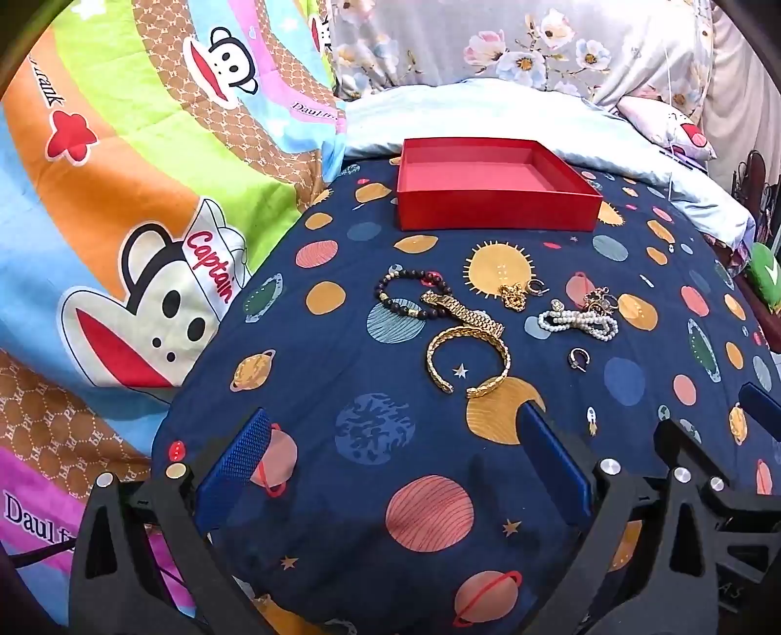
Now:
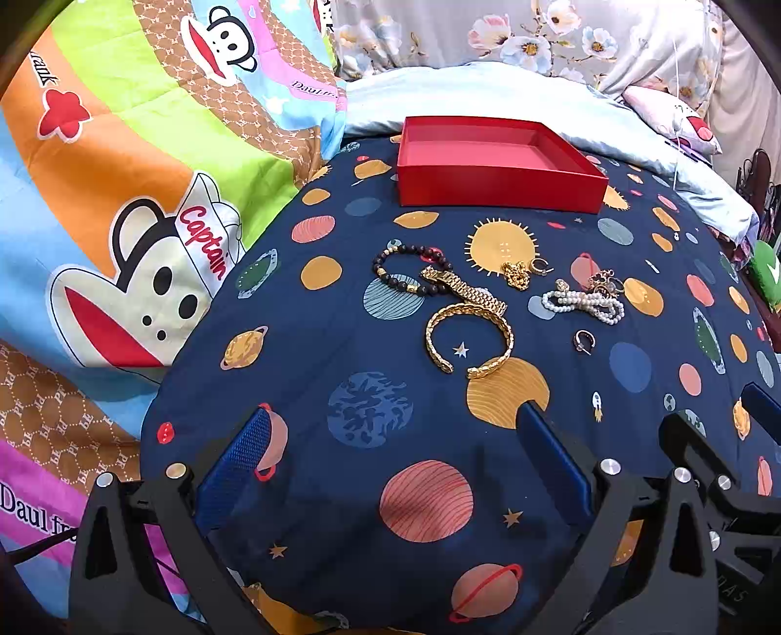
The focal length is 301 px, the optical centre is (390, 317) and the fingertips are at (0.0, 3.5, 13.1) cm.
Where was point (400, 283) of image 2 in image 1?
[402, 307]
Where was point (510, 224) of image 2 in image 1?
[507, 246]
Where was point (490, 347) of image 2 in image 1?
[488, 367]
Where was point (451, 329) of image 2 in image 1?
[451, 351]
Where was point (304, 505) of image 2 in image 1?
[311, 518]
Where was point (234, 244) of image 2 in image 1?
[239, 269]
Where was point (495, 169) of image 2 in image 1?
[492, 192]
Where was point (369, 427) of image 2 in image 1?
[375, 445]
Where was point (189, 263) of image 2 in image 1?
[196, 287]
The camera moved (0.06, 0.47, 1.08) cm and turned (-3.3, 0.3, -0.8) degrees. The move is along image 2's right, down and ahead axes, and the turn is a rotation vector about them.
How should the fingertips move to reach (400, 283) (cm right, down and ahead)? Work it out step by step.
Match in image 1: (402, 307)
Lens distortion: small
With the camera's turn undone = (402, 307) rotated by (3.3, -0.3, 0.8) degrees = (401, 290)
Shift in y = 290 - 283 = 7 px, too small to triangulate
Estimated depth: about 23.0 cm
Right of the camera = (x - centre x) * depth / focal length = (400 - 390) * 23.0 / 301 = 0.8 cm
Down from the camera = (y - centre y) * depth / focal length = (283 - 317) * 23.0 / 301 = -2.6 cm
From the fingertips = (right, down, depth) - fingertips = (0.8, -2.6, 23.0) - (0.0, 3.5, 13.1) = (0.8, -6.1, 9.9) cm
If I closed now, would that point be between the fingertips? no
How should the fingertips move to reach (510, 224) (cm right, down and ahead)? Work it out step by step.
Match in image 1: (507, 246)
Lens distortion: small
With the camera's turn undone = (507, 246) rotated by (3.3, -0.3, 0.8) degrees = (508, 229)
Shift in y = 229 - 224 = 5 px, too small to triangulate
Estimated depth: about 25.9 cm
Right of the camera: about 11.3 cm
Down from the camera: about -8.8 cm
From the fingertips = (right, down, depth) - fingertips = (11.3, -8.8, 25.9) - (0.0, 3.5, 13.1) = (11.3, -12.3, 12.8) cm
If I closed now, would that point be between the fingertips? no
